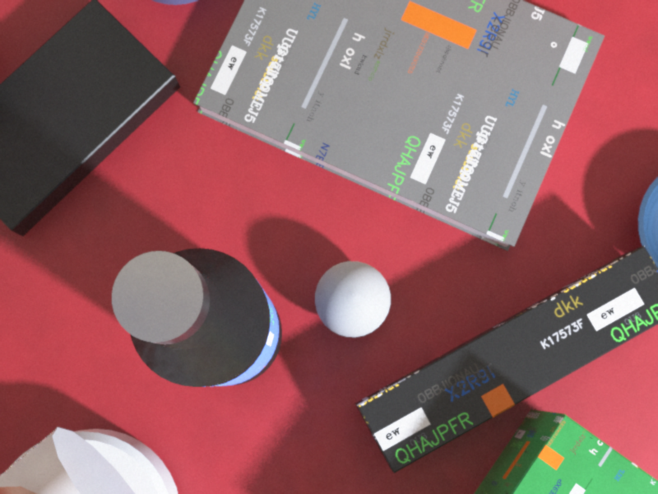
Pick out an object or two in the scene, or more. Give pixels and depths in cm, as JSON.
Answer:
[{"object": "bottle", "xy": [197, 317], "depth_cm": 29.0}, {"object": "book", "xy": [410, 97], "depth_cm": 52.1}]

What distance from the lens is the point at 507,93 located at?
52.1cm

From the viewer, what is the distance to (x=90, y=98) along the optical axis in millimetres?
517

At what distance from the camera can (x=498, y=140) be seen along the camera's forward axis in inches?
20.36

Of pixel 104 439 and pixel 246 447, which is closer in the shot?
pixel 104 439

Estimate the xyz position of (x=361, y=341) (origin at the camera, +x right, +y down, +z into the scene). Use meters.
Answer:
(0.019, 0.055, 0.518)

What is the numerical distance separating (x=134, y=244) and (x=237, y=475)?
0.485 ft

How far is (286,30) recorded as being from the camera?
0.527 metres

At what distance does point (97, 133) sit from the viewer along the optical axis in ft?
1.685

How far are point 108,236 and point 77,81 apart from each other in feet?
0.305

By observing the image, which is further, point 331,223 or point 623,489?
point 331,223

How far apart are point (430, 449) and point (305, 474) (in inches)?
3.12

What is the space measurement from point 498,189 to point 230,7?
200mm

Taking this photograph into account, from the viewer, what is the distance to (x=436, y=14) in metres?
0.529

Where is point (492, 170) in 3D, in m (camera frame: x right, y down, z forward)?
(0.095, -0.044, 0.514)

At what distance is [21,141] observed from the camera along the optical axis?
51.3cm

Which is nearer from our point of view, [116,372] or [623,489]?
[623,489]

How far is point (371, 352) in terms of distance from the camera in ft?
1.696
